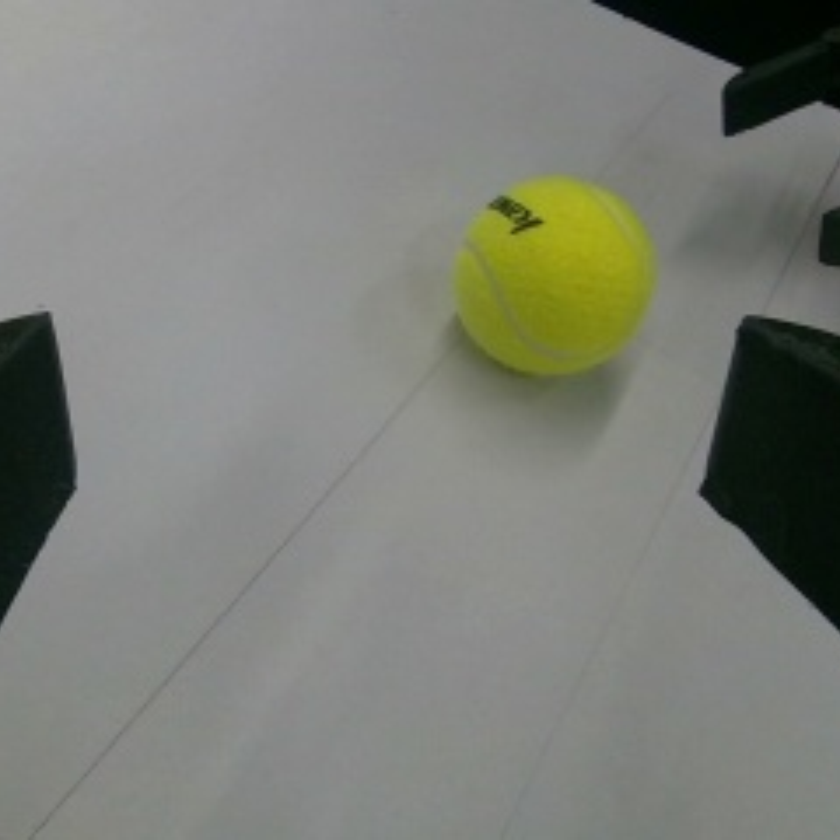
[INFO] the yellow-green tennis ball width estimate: 6.2 cm.
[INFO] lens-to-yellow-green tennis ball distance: 23.2 cm.
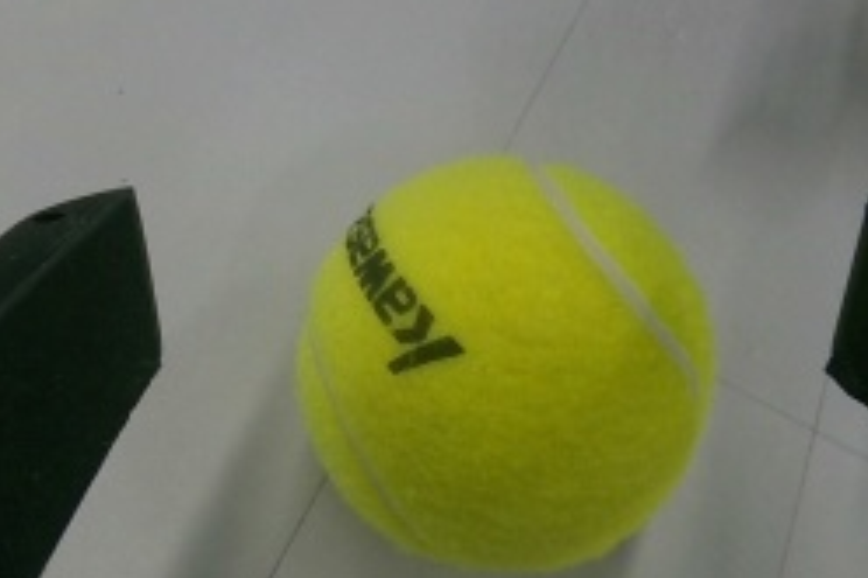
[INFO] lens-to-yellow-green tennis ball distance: 9.5 cm.
